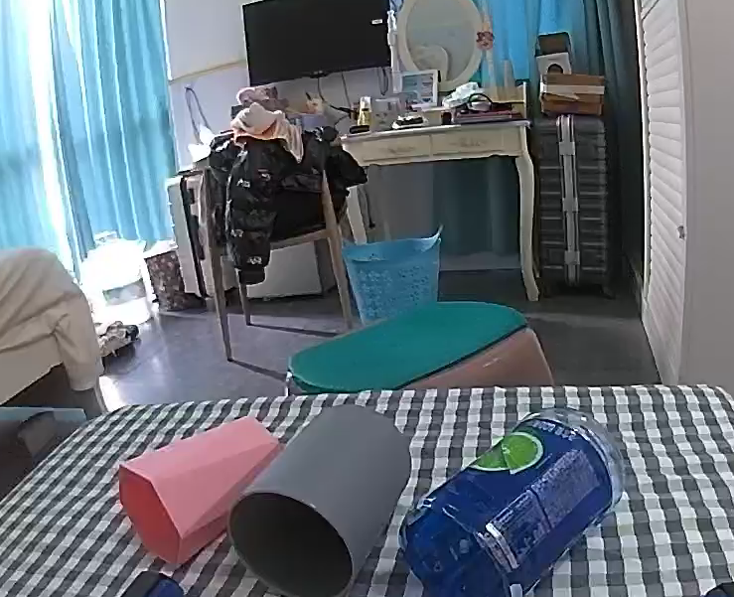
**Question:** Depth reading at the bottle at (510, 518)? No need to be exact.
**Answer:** 25 cm.

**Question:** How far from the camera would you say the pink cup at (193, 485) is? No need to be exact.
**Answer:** 34 cm.

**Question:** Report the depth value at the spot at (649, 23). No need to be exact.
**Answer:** 155 cm.

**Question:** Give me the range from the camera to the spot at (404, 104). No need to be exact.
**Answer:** 264 cm.

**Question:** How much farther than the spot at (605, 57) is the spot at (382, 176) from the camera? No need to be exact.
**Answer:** 44 cm.

